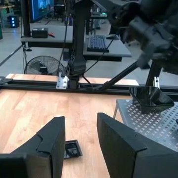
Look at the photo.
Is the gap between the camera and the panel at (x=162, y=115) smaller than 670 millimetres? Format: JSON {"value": true}
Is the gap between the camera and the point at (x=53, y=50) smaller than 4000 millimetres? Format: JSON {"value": true}
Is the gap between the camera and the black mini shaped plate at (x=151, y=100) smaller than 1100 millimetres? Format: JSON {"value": true}
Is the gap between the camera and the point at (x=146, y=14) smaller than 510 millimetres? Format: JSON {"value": true}
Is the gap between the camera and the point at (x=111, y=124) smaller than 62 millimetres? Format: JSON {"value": false}
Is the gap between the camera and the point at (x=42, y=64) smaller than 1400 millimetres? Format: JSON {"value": false}
